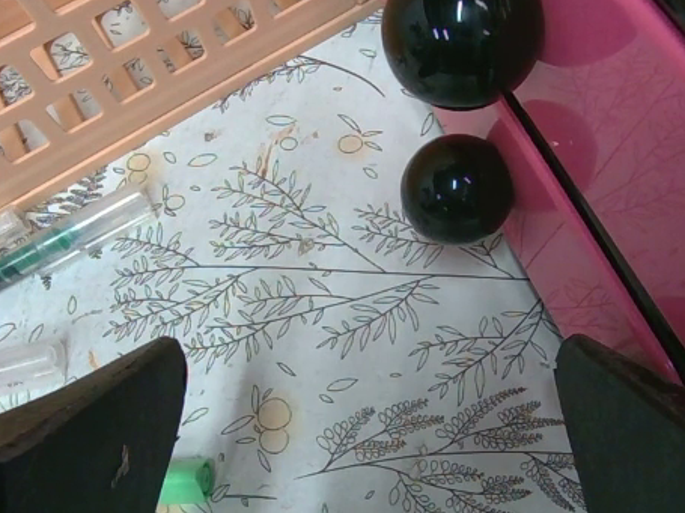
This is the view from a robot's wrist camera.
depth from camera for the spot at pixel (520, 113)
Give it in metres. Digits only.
0.153
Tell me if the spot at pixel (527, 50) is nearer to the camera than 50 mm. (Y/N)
N.
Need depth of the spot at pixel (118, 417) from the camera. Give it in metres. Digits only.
0.113
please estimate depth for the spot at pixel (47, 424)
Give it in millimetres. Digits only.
94
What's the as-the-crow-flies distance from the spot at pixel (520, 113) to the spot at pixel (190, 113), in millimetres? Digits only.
137
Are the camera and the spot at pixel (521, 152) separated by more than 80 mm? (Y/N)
Y.
